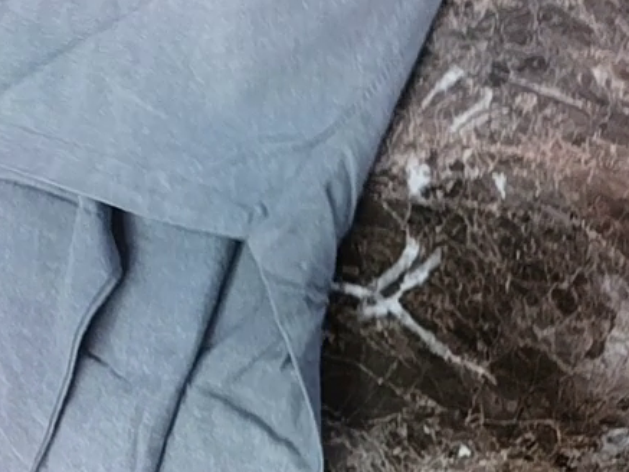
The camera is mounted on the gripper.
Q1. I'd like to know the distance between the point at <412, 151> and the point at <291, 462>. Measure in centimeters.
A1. 12.5 centimeters

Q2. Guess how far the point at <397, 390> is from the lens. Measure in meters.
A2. 0.163 meters

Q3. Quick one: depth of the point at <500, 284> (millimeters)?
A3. 161 millimeters

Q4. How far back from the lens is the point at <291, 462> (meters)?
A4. 0.166 meters

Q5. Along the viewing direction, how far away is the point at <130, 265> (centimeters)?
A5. 20.5 centimeters

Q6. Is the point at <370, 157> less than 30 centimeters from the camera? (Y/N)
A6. Y

